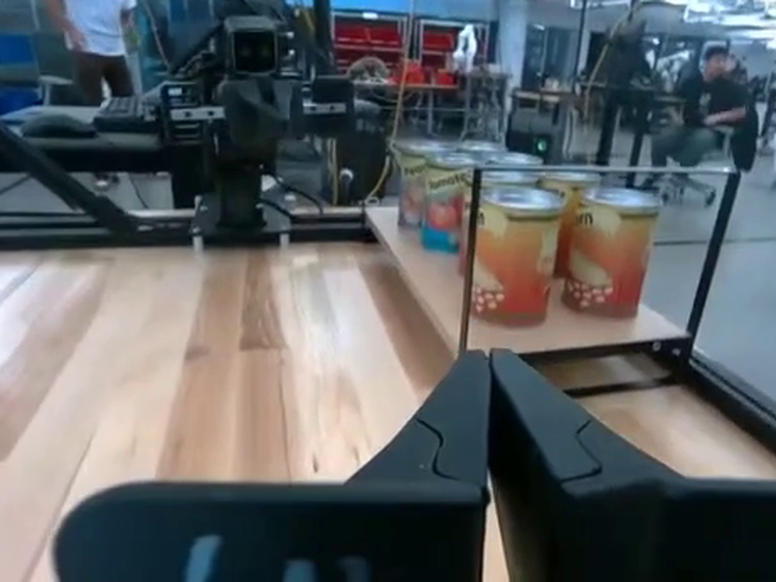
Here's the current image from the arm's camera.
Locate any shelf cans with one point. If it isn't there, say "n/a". column 517, row 253
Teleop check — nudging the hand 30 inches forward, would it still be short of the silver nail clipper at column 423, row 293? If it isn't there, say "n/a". n/a
